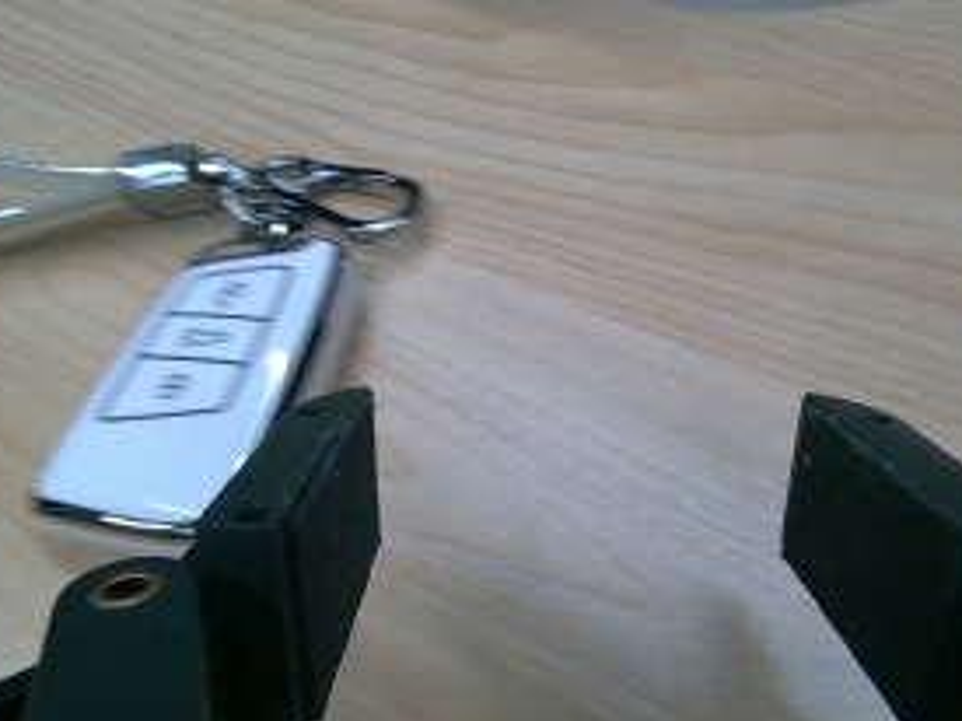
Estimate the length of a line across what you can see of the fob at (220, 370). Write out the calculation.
True size ≈ 6.5 cm
Endpoints: (94, 522), (327, 243)
Size in the image = √((327 - 94)² + (522 - 243)²) = 363 px
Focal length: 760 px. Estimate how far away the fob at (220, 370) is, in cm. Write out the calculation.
Depth = focal length × true size / size in the image = 760 × 6.5 / 363 = 13.6 cm
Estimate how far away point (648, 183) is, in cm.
17.2
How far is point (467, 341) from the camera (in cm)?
15.1
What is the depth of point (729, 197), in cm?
16.8
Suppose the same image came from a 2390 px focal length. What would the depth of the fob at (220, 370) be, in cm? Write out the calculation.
Depth = focal length × true size / size in the image = 2390 × 6.5 / 363 = 42.8 cm
